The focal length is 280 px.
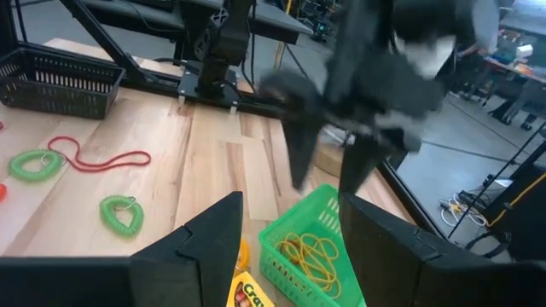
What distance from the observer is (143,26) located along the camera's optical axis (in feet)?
2.632

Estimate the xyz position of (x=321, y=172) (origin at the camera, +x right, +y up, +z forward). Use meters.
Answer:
(0.090, -0.032, 0.507)

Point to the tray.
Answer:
(316, 247)

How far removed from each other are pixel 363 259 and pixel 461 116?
590.8 centimetres

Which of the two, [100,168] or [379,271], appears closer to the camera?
[379,271]

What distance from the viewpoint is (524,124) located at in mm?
4746

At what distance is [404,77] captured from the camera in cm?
21.7

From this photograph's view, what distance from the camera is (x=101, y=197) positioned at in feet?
1.054

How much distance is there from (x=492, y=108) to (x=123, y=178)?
20.722 feet

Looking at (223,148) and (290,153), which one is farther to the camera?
(223,148)

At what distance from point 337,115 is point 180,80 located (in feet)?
1.477

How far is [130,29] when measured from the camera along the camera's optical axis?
0.800 metres

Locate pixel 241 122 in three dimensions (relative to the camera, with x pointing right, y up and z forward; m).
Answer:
(-0.061, 0.068, 0.572)

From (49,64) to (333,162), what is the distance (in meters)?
0.517

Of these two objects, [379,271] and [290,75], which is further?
[290,75]

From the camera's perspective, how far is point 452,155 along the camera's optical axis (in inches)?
125.60

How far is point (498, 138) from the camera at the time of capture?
174.99 inches

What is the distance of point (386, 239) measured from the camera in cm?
7.3
